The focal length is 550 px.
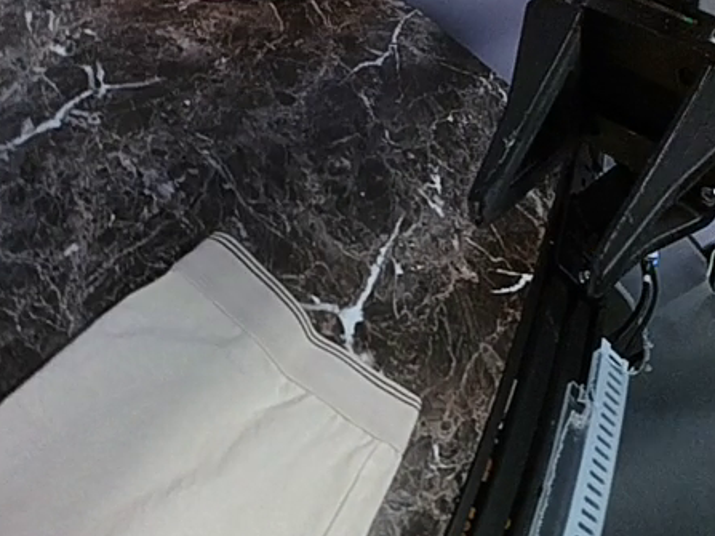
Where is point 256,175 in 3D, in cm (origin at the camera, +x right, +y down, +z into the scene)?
(-6.4, -6.0, 34.4)

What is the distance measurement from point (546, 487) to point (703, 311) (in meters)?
0.418

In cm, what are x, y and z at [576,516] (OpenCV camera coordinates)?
(15.2, 16.8, 33.0)

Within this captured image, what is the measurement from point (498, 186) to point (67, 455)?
0.205 meters

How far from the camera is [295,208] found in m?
0.346

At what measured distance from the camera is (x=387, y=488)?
28.0 cm

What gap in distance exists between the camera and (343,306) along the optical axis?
0.326 meters

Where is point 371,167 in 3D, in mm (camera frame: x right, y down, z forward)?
(11, -75, 404)

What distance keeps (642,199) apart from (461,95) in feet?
1.379

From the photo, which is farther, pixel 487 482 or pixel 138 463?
pixel 487 482

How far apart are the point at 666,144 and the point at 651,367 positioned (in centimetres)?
40.0

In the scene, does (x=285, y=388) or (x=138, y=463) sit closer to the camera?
(x=138, y=463)

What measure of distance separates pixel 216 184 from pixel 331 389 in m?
0.141

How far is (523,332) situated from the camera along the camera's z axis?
39.7 centimetres

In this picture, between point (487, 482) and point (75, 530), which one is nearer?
point (75, 530)

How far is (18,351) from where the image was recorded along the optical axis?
8.65 inches

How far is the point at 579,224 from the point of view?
495 millimetres

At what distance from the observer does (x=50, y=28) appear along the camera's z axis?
0.320 m

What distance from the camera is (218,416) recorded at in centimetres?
25.2

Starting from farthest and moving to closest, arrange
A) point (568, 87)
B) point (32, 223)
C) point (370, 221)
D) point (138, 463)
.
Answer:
point (370, 221), point (32, 223), point (138, 463), point (568, 87)

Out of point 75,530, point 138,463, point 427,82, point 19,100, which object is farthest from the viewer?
point 427,82

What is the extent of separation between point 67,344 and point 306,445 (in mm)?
129

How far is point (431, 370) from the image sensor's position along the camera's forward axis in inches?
13.22
